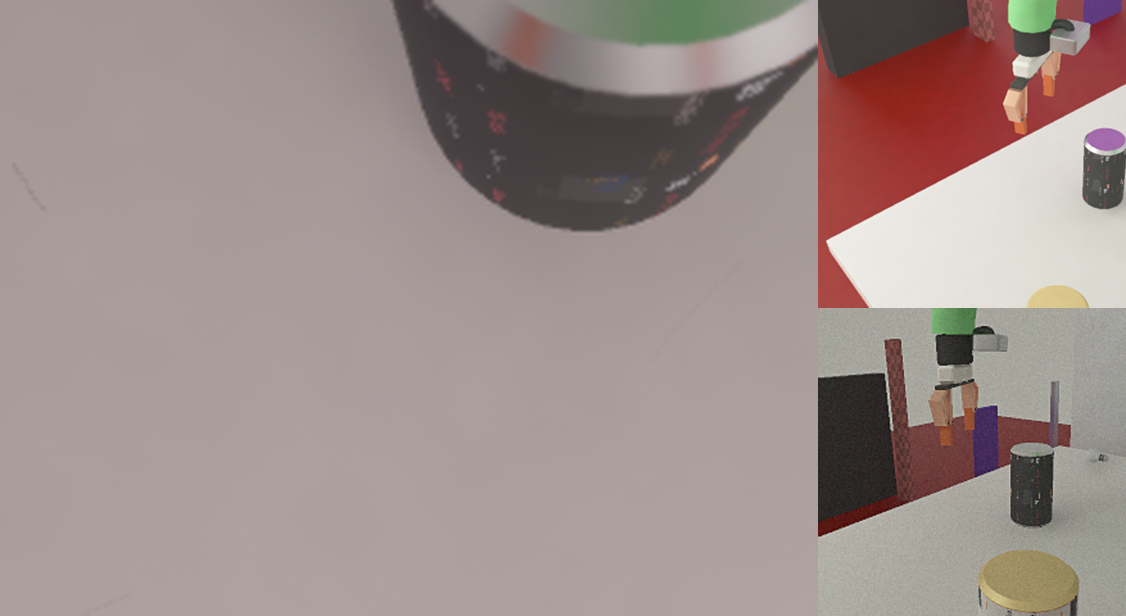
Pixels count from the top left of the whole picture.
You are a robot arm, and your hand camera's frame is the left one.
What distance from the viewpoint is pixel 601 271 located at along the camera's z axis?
26.1 cm

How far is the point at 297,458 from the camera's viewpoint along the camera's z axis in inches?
10.34

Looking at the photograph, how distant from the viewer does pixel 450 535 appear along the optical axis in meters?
0.259

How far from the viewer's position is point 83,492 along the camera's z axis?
265 mm
